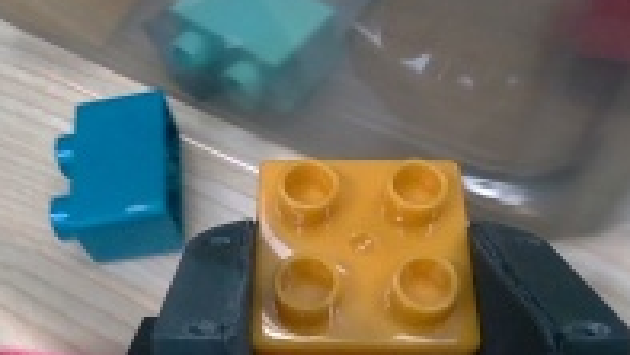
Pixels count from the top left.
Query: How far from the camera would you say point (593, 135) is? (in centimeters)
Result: 14.8 centimeters
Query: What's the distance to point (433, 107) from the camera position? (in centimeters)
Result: 15.6 centimeters
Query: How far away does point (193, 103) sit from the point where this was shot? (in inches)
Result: 6.4 inches
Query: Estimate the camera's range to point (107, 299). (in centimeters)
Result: 13.7 centimeters
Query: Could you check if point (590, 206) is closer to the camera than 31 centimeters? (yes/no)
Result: yes
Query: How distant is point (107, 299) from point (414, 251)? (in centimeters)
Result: 7.5 centimeters
